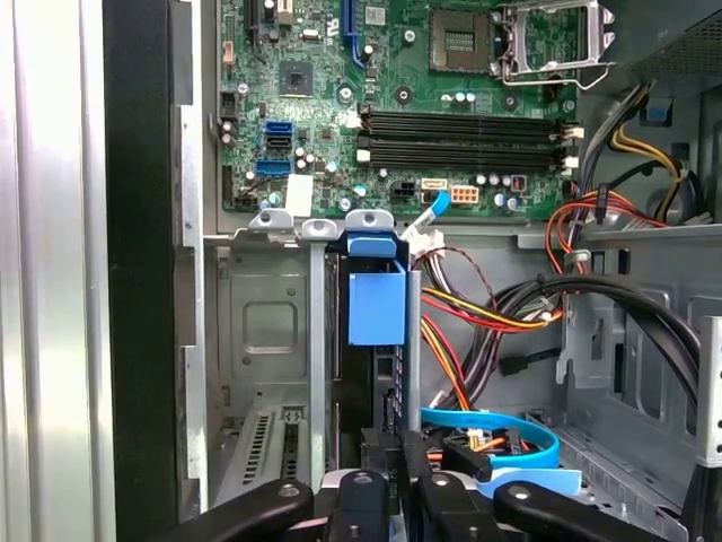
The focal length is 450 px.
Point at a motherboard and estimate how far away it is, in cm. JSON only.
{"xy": [359, 104], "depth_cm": 29.8}
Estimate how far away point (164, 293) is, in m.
0.137
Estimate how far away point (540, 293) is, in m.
0.282
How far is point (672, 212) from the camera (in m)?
0.337
